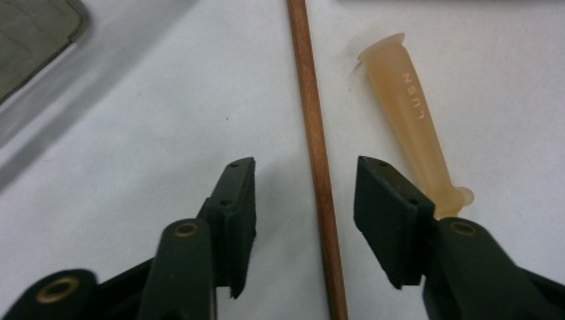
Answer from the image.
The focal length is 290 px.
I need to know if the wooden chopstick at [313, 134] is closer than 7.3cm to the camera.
Nope

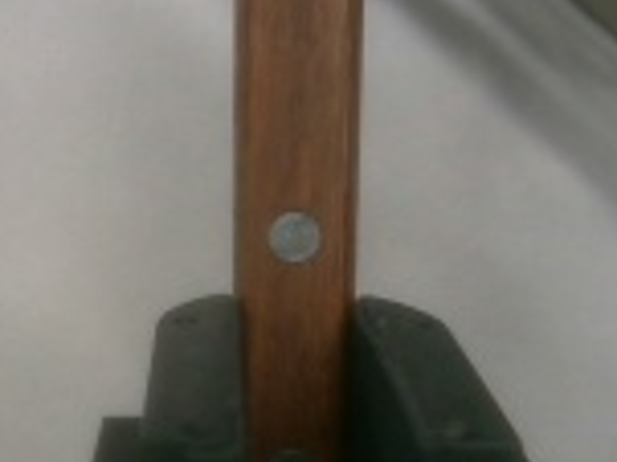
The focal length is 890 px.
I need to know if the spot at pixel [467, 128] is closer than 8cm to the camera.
Nope

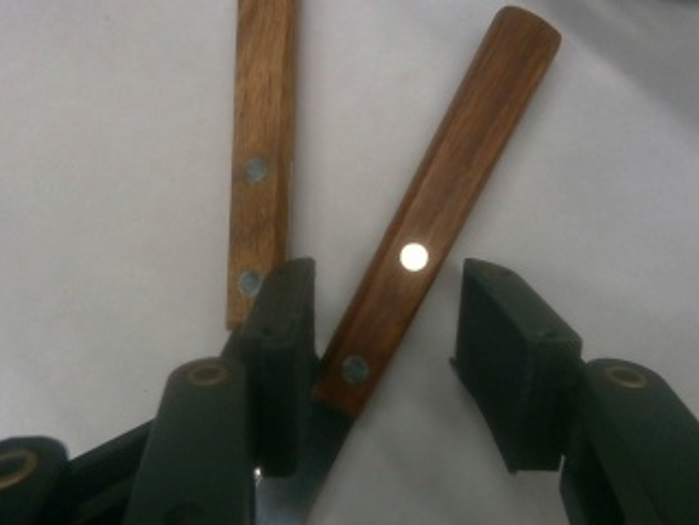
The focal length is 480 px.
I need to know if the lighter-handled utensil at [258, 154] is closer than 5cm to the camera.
Nope

